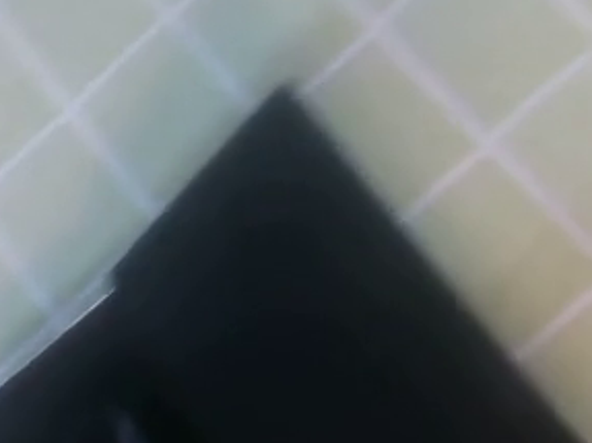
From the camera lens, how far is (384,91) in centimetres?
37.4

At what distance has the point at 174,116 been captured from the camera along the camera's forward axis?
38.9 cm

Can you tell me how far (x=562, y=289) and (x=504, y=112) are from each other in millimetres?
55

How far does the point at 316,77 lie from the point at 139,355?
0.363 feet

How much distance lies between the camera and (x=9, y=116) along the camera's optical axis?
1.326ft

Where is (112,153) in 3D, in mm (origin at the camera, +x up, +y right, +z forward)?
(21, -57, 390)

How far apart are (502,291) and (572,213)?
2.9 cm

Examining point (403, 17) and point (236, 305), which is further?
point (403, 17)

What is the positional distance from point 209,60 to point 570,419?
155mm

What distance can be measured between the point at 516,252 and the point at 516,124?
0.125 ft

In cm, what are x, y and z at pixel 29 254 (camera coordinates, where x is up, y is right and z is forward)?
(-1.0, -8.3, 38.7)

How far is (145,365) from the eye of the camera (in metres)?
0.316

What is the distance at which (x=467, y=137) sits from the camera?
0.362m

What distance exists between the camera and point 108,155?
1.281ft

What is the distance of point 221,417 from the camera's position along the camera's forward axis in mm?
307

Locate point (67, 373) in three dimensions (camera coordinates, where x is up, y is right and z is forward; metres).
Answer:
(-0.040, -0.059, 0.320)

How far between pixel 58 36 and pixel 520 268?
16.9 centimetres

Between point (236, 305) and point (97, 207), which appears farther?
point (97, 207)

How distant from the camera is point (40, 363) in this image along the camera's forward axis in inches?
12.75

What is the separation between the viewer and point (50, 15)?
41.2 cm
